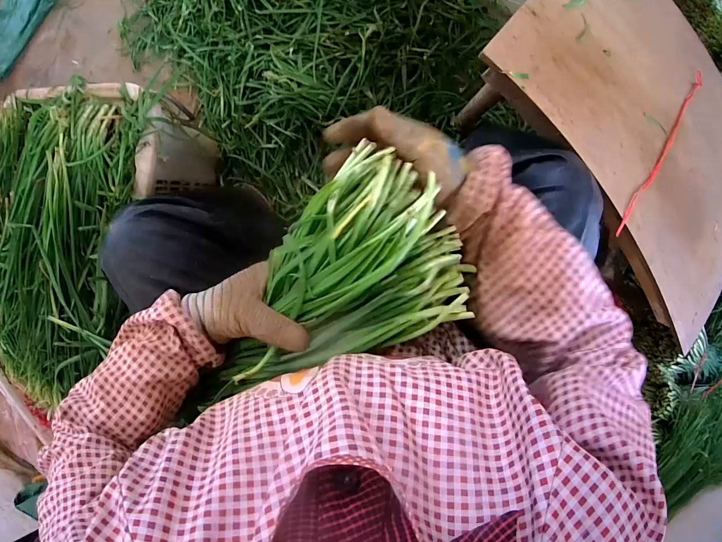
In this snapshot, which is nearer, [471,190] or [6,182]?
[471,190]

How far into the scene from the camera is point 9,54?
601mm

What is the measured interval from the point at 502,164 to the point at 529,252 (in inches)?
3.02

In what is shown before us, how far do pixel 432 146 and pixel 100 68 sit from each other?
107.1 cm

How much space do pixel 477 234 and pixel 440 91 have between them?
0.53 metres

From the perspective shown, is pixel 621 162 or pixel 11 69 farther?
pixel 11 69

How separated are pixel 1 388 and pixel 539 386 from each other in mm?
1123

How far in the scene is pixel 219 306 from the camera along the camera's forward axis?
0.958 feet

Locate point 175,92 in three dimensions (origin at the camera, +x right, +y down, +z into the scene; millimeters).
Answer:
(-454, -450, 709)

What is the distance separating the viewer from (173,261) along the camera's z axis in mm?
354

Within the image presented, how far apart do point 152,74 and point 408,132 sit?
2.753ft

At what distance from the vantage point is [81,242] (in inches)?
16.80

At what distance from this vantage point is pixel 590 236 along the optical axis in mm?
323

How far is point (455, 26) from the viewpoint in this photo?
648 mm

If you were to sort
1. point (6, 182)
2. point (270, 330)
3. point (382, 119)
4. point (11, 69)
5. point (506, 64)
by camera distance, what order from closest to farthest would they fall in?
point (382, 119) < point (270, 330) < point (506, 64) < point (6, 182) < point (11, 69)

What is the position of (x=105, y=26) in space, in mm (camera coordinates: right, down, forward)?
(-737, -743, 651)

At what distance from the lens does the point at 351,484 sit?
0.18 m

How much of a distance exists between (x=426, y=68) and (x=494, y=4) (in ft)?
1.04

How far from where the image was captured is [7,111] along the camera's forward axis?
1.172ft

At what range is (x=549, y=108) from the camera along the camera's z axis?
13.42 inches

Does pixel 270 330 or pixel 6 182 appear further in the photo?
pixel 6 182

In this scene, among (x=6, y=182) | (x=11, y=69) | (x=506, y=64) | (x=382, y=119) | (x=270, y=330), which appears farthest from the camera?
(x=11, y=69)

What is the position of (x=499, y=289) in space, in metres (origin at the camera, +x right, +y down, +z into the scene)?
(0.125, 0.018, 0.299)
